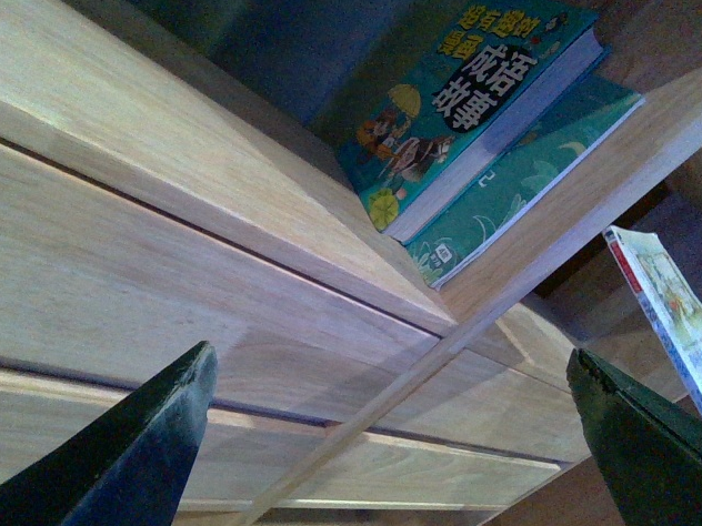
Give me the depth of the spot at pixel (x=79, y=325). 255 mm.
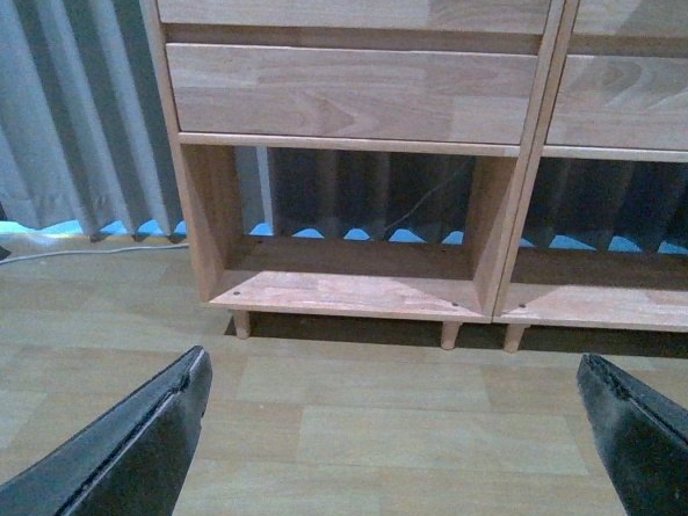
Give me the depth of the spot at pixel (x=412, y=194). 1018 mm.
